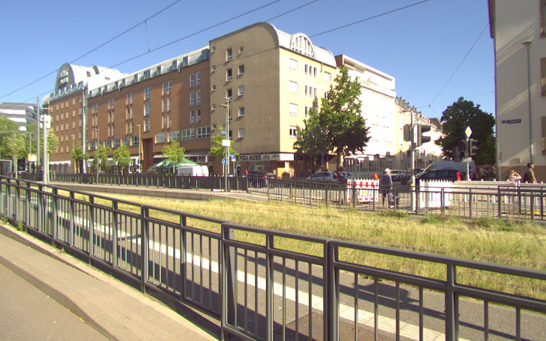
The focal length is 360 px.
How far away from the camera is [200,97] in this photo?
5358cm

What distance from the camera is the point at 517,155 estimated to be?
20.6 m

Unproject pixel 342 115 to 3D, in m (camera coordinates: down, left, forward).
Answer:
(-6.20, -7.97, 41.38)

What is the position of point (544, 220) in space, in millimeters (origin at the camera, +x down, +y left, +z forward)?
(1385, -7811, 10559)

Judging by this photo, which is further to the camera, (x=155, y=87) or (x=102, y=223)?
(x=155, y=87)

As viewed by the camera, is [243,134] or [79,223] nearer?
[79,223]

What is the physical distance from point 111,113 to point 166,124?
20798 mm

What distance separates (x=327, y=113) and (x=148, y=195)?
2726 cm

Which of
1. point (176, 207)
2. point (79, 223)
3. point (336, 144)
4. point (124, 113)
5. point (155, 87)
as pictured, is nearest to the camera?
point (79, 223)

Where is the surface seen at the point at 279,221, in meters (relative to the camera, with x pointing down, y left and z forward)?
(1.41, -0.18, 10.29)

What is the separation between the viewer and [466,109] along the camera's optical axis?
2063 inches

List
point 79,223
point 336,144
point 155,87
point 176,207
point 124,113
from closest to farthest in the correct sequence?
point 79,223
point 176,207
point 336,144
point 155,87
point 124,113

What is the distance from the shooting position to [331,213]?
479 inches

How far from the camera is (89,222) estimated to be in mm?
7906

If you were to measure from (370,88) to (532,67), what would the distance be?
4375 centimetres

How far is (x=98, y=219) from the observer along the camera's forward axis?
8.28m

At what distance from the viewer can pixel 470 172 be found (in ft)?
118

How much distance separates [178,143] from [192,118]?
4993 mm

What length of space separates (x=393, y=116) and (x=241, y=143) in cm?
3699

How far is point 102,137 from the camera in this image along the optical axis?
2977 inches

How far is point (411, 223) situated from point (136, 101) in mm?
65255

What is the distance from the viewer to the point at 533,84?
20114 millimetres

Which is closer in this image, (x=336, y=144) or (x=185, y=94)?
(x=336, y=144)
